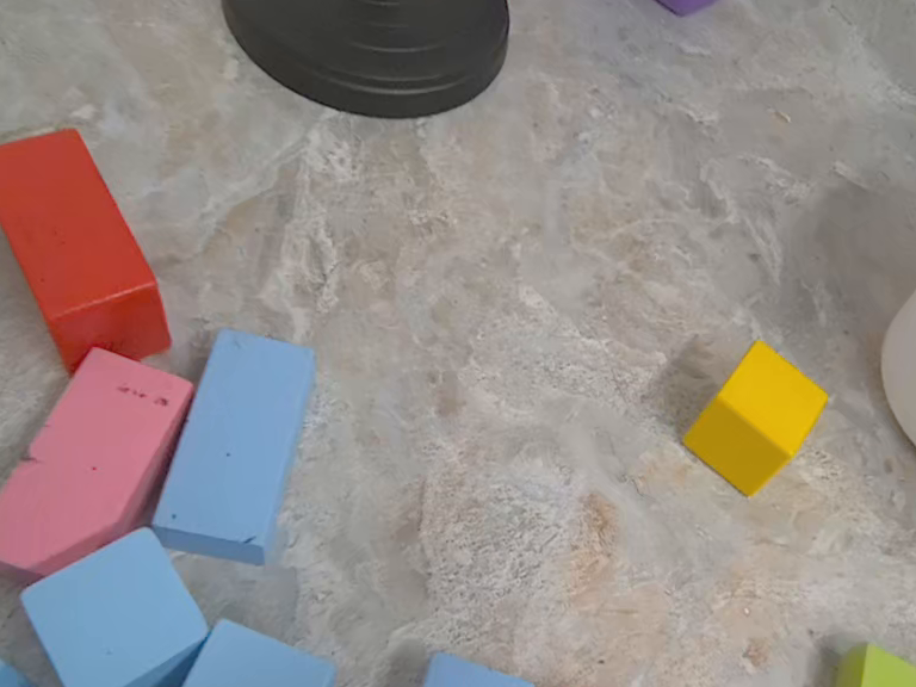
To pick up the pink brick, how wide is it across?
[A] 9 cm [B] 5 cm [C] 2 cm [D] 3 cm

D

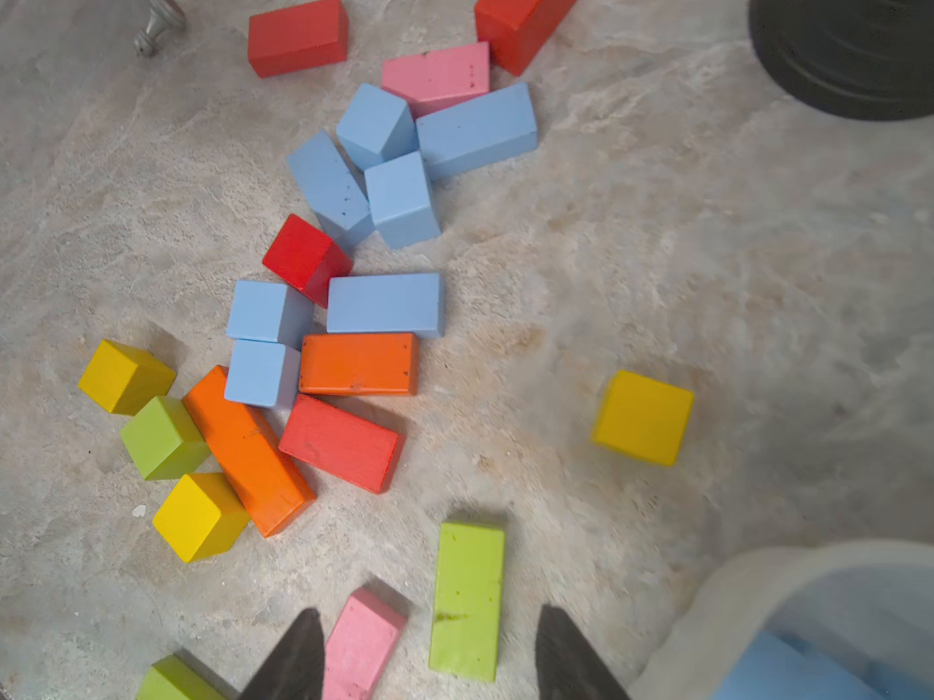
To pick up the orange block seen at [261, 473], how wide is it across?
[A] 2 cm [B] 3 cm

B

